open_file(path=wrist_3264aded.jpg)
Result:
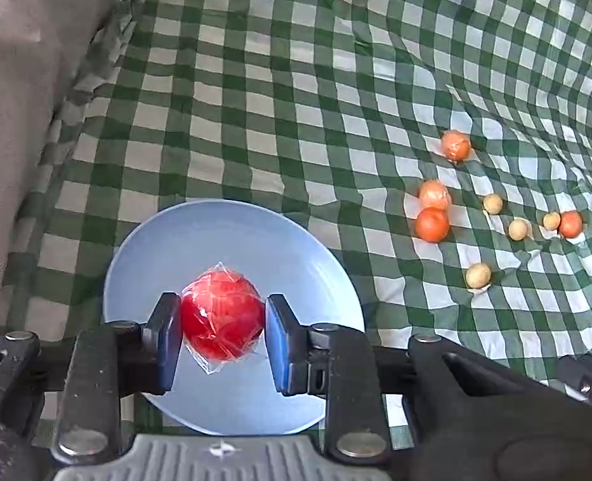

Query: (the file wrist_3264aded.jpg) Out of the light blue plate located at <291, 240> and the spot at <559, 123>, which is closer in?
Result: The light blue plate located at <291, 240>
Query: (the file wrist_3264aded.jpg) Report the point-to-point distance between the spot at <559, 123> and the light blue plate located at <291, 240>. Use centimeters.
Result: Approx. 64.2 cm
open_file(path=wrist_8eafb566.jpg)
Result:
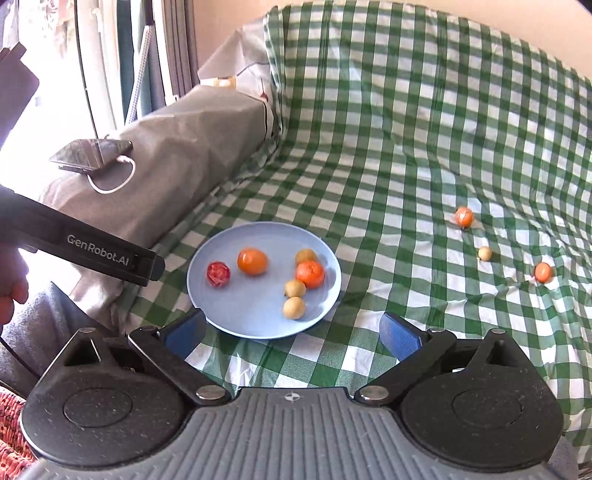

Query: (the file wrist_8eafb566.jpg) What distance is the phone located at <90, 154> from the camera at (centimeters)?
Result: Approx. 30.1 cm
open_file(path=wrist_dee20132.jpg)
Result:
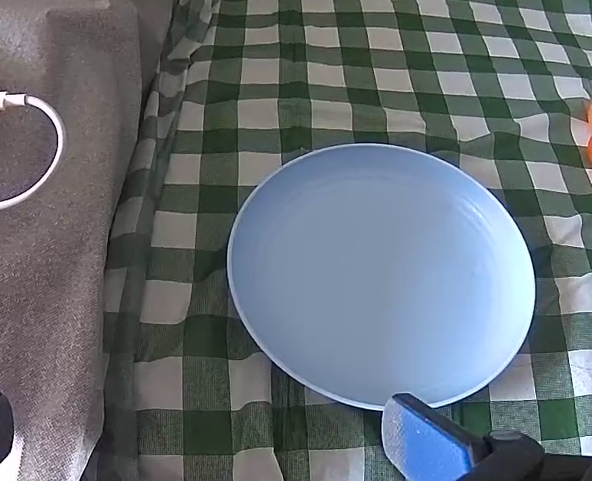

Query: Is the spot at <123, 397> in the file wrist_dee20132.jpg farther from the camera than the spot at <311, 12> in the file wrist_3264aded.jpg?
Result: No
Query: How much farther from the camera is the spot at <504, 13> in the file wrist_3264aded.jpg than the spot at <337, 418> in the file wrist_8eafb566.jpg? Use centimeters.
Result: 61.3 cm
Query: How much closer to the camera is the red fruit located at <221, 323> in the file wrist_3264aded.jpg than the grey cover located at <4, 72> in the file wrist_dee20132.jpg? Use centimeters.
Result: 13.4 cm
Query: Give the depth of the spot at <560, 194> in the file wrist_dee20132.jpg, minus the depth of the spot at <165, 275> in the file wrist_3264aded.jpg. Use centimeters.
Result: 7.7 cm
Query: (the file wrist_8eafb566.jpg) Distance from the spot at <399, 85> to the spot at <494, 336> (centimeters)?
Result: Approx. 66.1 cm
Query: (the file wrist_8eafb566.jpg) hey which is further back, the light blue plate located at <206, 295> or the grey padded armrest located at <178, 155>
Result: The grey padded armrest
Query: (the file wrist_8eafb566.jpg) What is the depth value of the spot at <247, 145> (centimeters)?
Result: Approx. 54.9 cm
